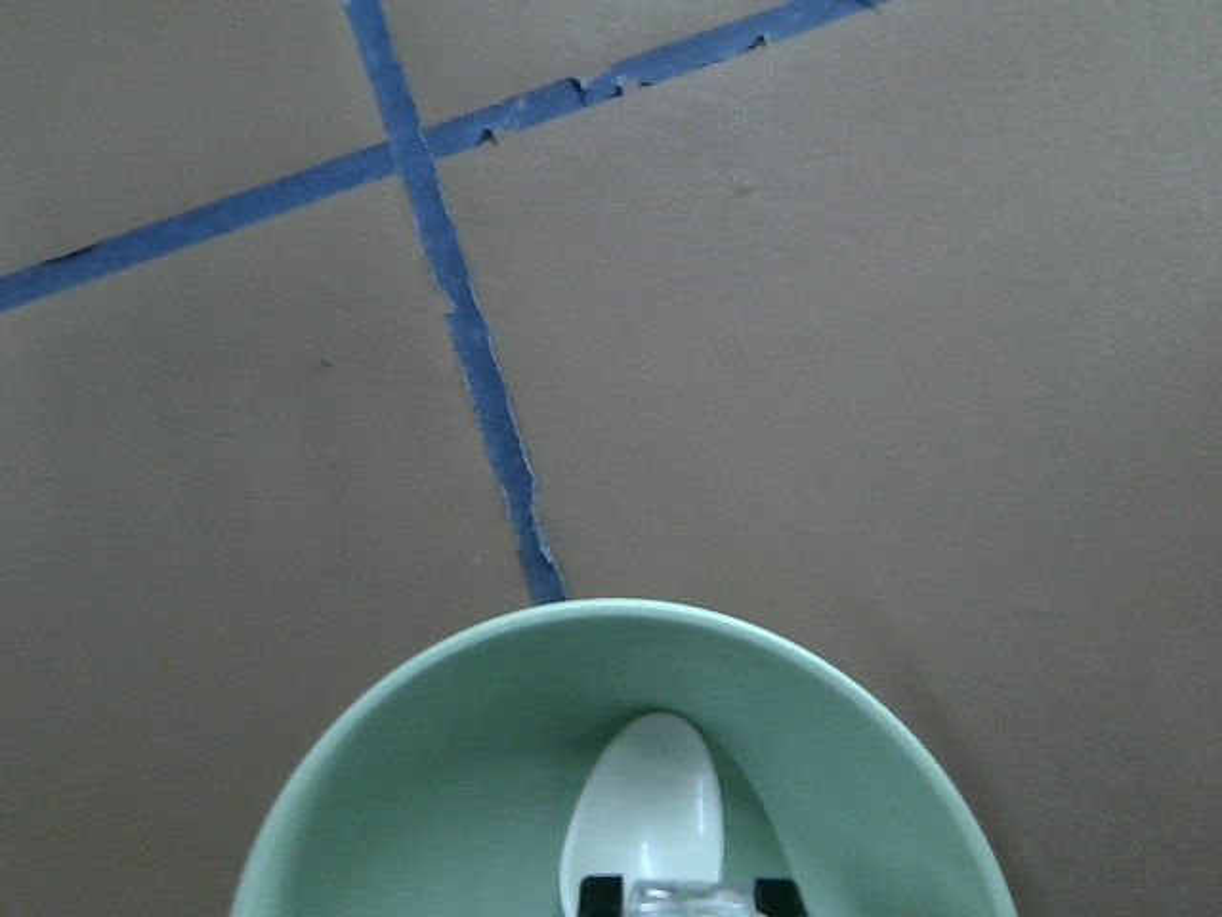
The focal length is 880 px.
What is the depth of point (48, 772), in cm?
21.4
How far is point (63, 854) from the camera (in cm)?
21.0
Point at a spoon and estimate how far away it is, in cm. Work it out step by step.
Pixel: (646, 816)
Opposite edges: (570, 825), (718, 789)
Apparent size = sqrt((718 - 570)^2 + (825 - 789)^2) = 152 px
True size: about 3.3 cm
Depth = focal length * true size / apparent size = 880 * 3.3 / 152 = 19.1 cm
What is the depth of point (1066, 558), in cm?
20.7
